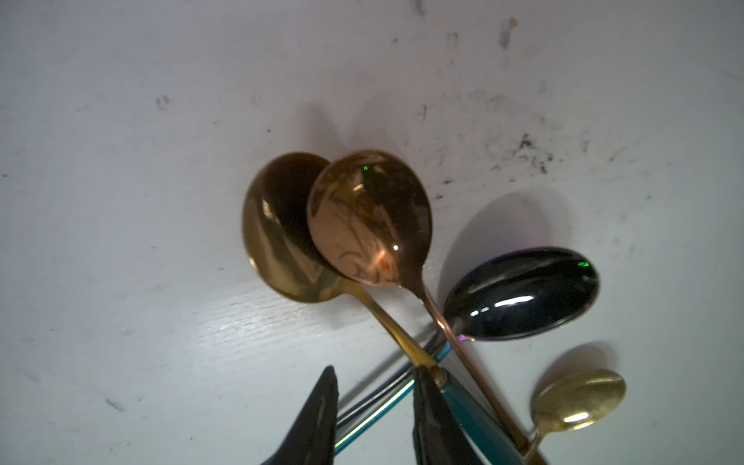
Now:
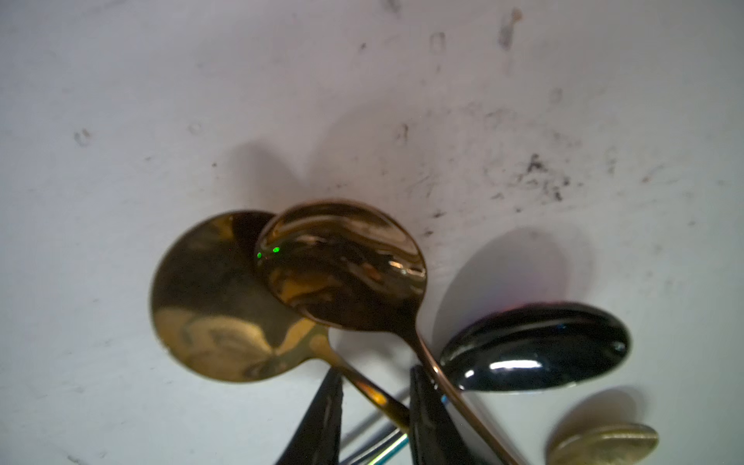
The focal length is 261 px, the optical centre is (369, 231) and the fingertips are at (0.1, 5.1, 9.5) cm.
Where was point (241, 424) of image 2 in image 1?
[268, 369]
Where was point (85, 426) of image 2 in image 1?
[127, 368]
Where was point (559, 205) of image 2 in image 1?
[544, 177]
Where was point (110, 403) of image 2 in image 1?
[153, 346]
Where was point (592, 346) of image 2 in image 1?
[566, 282]
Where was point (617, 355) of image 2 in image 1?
[587, 288]
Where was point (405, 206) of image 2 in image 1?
[421, 173]
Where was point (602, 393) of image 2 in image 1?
[578, 348]
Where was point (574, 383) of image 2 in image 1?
[554, 323]
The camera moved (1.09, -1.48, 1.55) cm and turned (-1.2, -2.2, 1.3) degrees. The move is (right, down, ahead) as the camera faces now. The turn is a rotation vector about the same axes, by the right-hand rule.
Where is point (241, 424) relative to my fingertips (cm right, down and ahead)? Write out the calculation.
Same point in image 1: (268, 369)
Lens distortion: small
Corrected for the turn = (268, 369) rotated by (1.2, 2.2, -1.3) degrees = (283, 362)
Parallax in y = 362 − 424 = -62 px
Pixels from centre = 362 − 231 = 131 px
Depth = (focal length × move down − pixels from centre × move ahead) / parallax = (261 × (-1.48) − 131 × 1.55) / (-62) = (-386.28 − 203.05) / (-62) = -589.33 / (-62) = 9.5 cm
Right of the camera ≈ -4.7 cm
Down from the camera ≈ 6.6 cm
Offset = (right, down, depth) − fingertips = (-4.7, 6.6, 9.5) − (0.1, 5.1, 9.5) = (-4.8, 1.5, 0.0) cm
If I closed now, would that point be between the fingertips? maybe
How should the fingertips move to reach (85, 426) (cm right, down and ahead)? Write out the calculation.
Same point in image 1: (127, 368)
Lens distortion: small
Corrected for the turn = (127, 368) rotated by (1.2, 2.2, -1.3) degrees = (150, 362)
Parallax in x = 150 − 85 = 65 px
Pixels from centre = 150 − 369 = -219 px
Depth = (focal length × move right − pixels from centre × move ahead) / parallax = (261 × 1.09 − (-219) × 1.55) / 65 = (284.49 − (-339.45)) / 65 = 623.94 / 65 = 9.6 cm
Right of the camera ≈ -10.5 cm
Down from the camera ≈ 6.7 cm
Offset = (right, down, depth) − fingertips = (-10.5, 6.7, 9.6) − (0.1, 5.1, 9.5) = (-10.6, 1.6, 0.1) cm
If I closed now, would that point be between the fingertips? no
